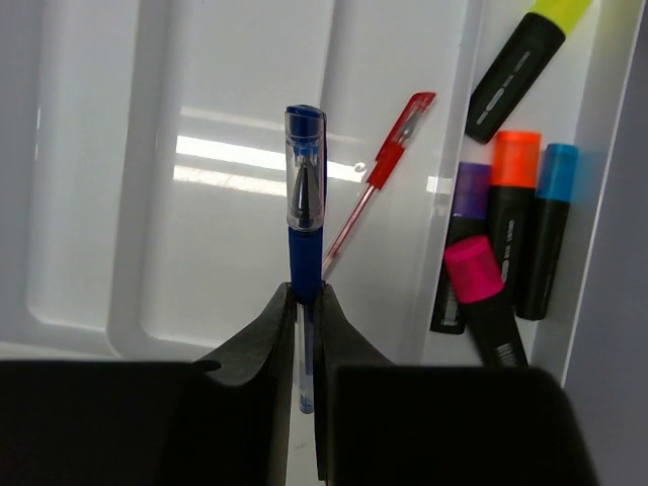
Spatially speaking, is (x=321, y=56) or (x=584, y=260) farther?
(x=321, y=56)

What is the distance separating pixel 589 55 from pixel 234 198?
0.765 ft

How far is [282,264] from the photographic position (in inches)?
10.07

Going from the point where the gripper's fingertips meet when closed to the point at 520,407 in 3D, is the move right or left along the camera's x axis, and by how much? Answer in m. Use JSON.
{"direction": "right", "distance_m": 0.022}

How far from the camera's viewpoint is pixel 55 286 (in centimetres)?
26.4

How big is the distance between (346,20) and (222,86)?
86 millimetres

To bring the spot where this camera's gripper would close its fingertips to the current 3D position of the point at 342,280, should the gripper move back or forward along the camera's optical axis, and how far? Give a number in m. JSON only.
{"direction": "forward", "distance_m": 0.106}

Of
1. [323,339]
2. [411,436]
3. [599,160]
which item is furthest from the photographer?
[599,160]

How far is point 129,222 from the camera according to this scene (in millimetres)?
256

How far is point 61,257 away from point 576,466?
0.302 meters

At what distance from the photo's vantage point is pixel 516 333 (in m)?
0.236

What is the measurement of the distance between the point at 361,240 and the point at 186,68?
0.502ft

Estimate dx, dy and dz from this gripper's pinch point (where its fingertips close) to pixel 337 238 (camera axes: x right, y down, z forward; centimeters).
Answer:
(1.5, -2.3, 10.2)

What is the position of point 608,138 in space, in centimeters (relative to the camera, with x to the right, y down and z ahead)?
(15.5, -6.0, 21.4)

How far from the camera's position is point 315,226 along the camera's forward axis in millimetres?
111

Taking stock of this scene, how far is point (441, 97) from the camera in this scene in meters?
0.241

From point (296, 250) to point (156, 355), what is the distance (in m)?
0.194

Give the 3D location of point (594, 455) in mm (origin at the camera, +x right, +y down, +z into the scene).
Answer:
(165, 126, 239)

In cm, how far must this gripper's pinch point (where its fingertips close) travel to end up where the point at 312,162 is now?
6.3

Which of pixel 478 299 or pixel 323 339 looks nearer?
pixel 323 339

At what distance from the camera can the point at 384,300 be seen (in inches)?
10.10

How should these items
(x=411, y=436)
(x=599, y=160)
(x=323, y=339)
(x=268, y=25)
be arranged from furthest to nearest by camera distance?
(x=268, y=25)
(x=599, y=160)
(x=323, y=339)
(x=411, y=436)

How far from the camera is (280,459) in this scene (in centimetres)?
8.6

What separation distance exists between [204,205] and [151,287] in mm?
65

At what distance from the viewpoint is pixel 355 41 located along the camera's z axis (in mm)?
239

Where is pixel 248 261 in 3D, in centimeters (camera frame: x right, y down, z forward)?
(-4.9, 0.8, 25.6)

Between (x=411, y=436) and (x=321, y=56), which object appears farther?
(x=321, y=56)
